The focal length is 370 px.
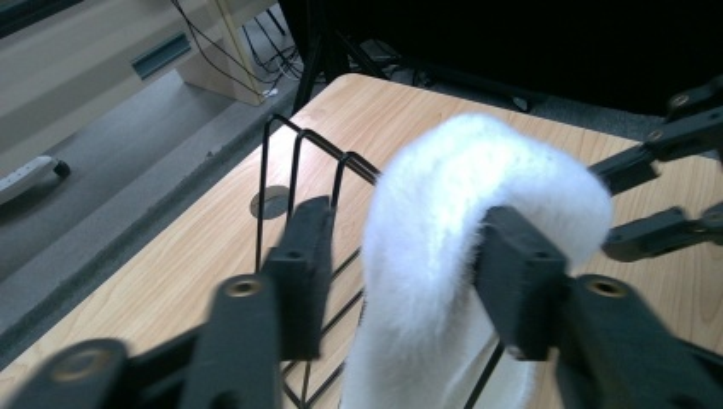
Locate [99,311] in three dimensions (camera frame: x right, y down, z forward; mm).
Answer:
(-252, 102, 353)

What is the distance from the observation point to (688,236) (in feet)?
0.550

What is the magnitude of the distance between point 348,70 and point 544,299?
1.537 meters

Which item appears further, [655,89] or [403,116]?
[655,89]

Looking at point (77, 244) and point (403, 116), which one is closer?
point (403, 116)

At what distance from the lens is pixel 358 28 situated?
61.50 inches

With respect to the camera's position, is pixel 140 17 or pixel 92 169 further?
pixel 92 169

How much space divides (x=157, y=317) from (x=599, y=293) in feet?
1.203

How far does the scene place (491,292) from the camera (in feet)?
0.281

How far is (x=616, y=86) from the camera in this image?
1157 mm

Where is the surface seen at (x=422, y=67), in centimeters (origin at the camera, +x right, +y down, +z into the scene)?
(24.7, -56.7, 152.1)

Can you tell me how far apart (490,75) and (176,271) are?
1337 mm

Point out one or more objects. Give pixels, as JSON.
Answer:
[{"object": "thin black wire rack", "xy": [295, 155]}, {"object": "white fluffy fabric sock", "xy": [444, 212]}]

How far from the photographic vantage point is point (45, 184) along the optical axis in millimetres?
1504

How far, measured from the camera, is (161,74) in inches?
50.27

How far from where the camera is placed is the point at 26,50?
0.972m

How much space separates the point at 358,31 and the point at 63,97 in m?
1.079

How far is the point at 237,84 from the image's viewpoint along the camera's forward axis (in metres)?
1.604
